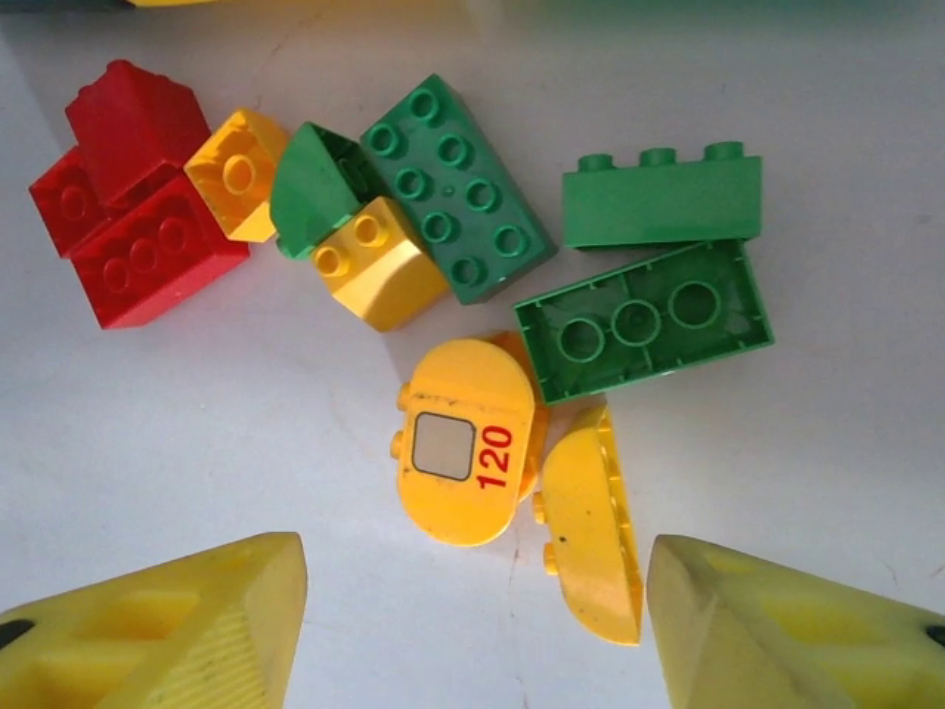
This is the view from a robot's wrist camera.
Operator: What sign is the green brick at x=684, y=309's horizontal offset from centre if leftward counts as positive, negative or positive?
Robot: negative
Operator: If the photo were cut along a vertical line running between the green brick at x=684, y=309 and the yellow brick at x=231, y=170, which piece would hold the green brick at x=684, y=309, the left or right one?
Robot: right
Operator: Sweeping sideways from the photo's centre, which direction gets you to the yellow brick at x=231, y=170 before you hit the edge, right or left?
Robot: left
